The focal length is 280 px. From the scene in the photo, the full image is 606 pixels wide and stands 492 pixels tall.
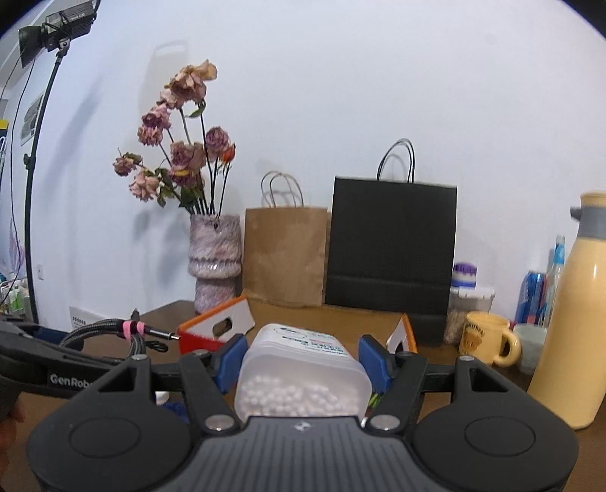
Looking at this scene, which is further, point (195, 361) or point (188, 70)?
point (188, 70)

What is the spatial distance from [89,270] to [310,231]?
3.139ft

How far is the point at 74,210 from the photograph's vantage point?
907mm

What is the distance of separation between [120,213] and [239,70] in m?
0.630

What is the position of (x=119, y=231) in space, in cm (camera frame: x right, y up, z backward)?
(-66.6, 15.0, -84.7)

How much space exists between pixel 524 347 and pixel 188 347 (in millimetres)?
564

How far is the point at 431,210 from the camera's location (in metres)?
0.508

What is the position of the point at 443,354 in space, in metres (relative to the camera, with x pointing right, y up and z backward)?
(0.276, -0.162, -0.495)

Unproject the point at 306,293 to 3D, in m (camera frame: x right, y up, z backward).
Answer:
(0.006, -0.045, -0.628)

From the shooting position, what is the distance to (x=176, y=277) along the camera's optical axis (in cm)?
80.8

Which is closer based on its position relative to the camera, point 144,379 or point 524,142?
point 144,379

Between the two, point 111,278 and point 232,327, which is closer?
point 232,327

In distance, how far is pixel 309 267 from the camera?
62.7cm

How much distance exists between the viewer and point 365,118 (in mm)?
610

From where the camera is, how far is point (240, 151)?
698 millimetres

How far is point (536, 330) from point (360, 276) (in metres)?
0.406

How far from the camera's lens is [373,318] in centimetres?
53.1

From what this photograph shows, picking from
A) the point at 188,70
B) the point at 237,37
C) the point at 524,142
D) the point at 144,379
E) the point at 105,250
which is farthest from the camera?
the point at 105,250

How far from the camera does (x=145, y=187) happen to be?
0.537m

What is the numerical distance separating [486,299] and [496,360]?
0.453 ft

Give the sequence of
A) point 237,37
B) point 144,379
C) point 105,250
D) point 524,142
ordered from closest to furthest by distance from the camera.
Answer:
point 144,379 → point 524,142 → point 237,37 → point 105,250

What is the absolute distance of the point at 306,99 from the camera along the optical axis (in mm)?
635

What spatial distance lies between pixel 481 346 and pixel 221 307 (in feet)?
1.610
